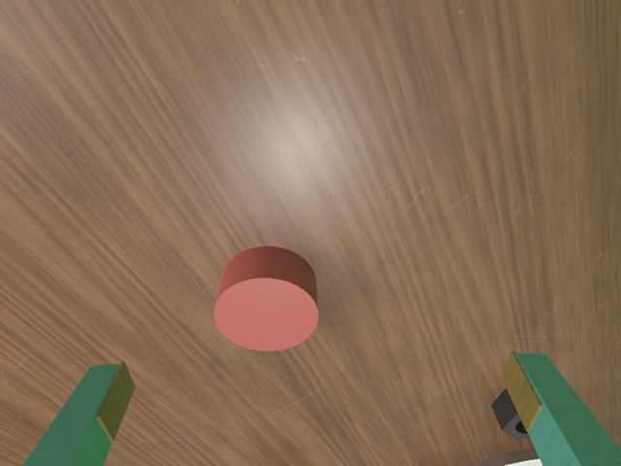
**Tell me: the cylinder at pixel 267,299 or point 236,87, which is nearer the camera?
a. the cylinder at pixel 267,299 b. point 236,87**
b.

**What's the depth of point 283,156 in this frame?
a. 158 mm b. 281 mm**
a.

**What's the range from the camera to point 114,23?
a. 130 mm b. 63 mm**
a.

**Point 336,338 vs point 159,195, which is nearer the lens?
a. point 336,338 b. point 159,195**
b.

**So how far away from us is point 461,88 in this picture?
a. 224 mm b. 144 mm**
b.

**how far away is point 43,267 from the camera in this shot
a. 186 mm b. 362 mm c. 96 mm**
a.

